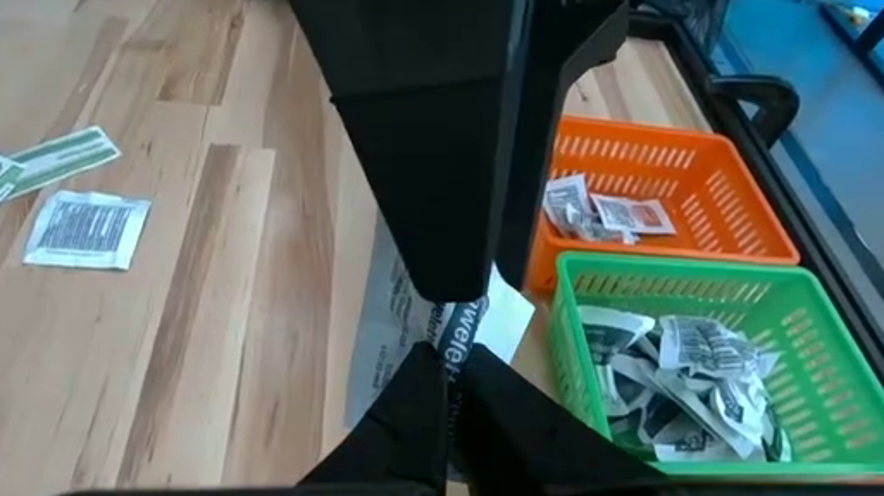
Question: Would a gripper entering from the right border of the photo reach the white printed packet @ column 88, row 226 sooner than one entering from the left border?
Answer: no

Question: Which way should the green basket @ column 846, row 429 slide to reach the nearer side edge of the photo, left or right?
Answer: right

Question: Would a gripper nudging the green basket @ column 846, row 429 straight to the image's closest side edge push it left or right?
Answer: right

